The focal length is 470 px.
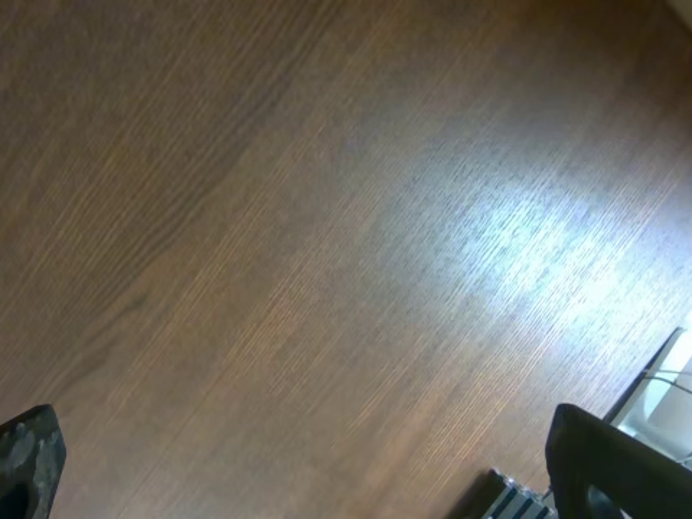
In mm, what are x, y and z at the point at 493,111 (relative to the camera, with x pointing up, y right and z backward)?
(104, 103, -336)

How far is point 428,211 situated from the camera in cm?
34.0

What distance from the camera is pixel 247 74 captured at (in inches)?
11.38

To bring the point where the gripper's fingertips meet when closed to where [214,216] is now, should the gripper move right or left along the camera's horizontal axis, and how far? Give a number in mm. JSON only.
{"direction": "left", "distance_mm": 79}

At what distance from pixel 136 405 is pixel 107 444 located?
0.036 meters

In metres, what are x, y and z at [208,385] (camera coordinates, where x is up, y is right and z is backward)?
(-0.090, -0.099, -0.327)

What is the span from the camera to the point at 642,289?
40.2 cm

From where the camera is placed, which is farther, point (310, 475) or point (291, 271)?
point (310, 475)

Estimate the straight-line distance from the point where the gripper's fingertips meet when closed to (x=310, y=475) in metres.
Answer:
0.302

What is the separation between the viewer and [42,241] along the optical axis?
279mm

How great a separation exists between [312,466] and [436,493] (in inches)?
4.46

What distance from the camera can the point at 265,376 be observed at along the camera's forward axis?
0.337 metres

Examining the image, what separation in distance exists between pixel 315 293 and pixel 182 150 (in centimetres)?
13.1

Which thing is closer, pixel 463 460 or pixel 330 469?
pixel 330 469

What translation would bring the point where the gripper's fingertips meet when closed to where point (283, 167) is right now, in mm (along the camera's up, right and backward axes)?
(95, -34, -213)

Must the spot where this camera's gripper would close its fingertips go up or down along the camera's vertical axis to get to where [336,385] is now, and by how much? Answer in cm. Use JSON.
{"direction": "down", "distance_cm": 6.0}

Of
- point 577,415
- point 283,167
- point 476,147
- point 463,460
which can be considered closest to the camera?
point 577,415

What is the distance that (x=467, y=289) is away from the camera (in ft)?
1.187

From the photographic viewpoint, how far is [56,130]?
0.878ft

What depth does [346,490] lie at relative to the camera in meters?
0.376

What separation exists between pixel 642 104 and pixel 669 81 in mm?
26

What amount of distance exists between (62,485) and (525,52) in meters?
0.446

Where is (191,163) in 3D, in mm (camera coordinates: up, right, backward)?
(61, -99, -292)

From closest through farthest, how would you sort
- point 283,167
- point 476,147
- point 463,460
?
point 283,167
point 476,147
point 463,460

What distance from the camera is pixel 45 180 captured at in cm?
27.2

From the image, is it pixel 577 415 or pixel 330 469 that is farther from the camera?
pixel 330 469

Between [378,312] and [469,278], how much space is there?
7.4 centimetres
